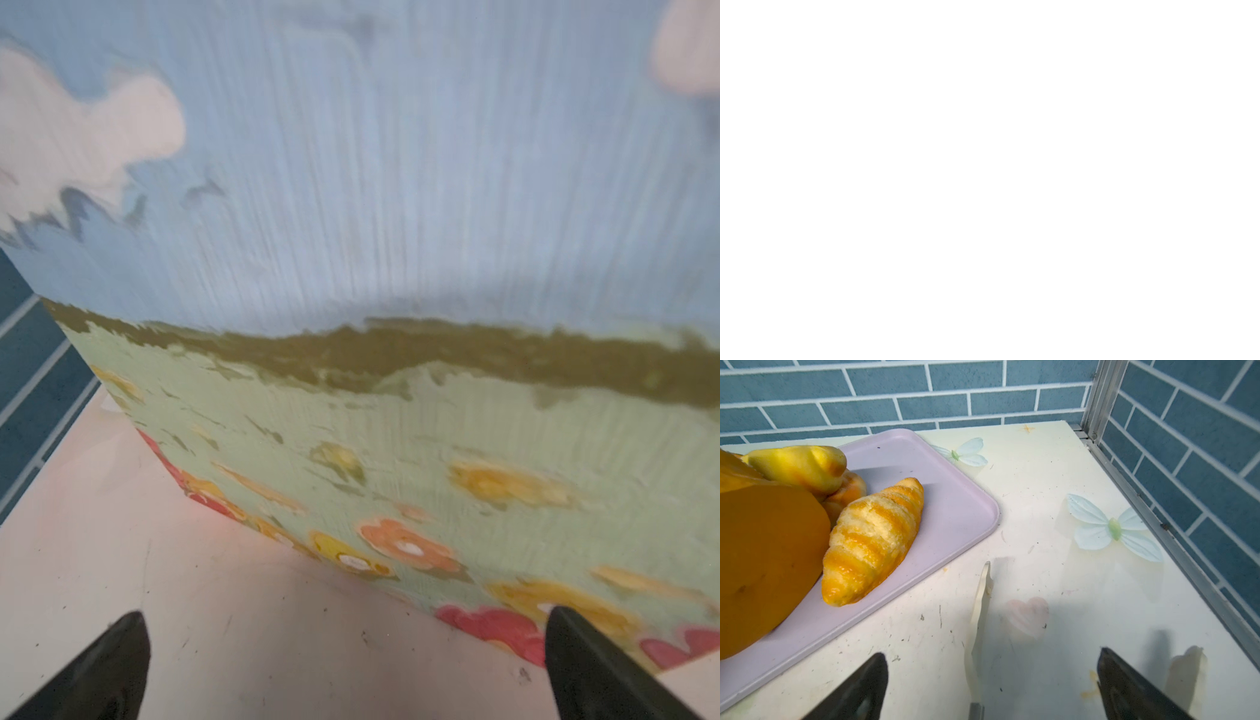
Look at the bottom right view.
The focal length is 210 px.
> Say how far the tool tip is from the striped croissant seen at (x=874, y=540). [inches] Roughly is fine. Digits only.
5
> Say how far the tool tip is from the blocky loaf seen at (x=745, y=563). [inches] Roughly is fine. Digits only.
6
